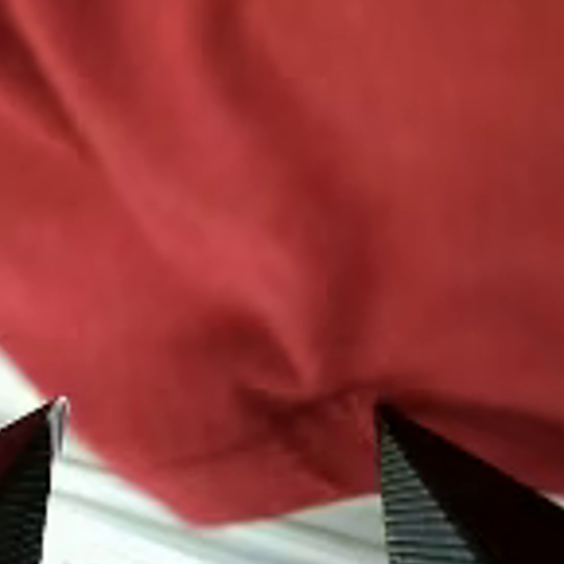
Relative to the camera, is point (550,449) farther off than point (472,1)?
yes

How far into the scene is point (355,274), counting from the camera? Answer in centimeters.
19.5 centimetres

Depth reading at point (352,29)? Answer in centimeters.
16.4 centimetres

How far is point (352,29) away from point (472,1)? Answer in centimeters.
2.3 centimetres

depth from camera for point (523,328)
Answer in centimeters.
18.2 centimetres

